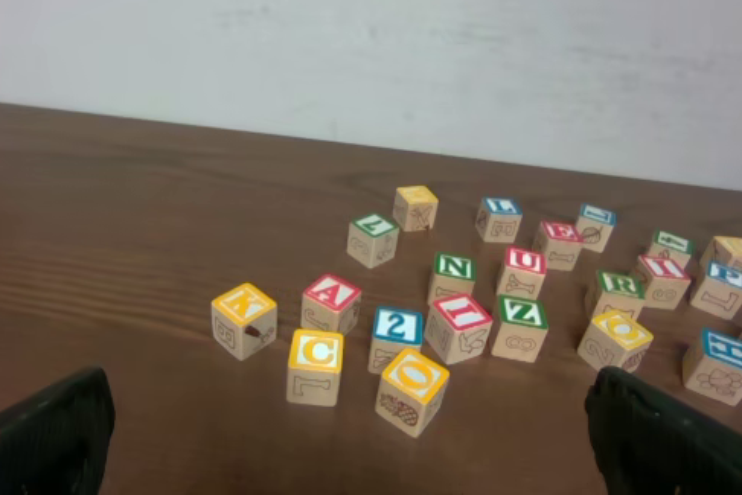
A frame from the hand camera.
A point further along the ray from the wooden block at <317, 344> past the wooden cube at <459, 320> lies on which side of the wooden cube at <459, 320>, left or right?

right

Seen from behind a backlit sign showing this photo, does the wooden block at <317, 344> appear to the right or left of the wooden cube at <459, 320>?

right

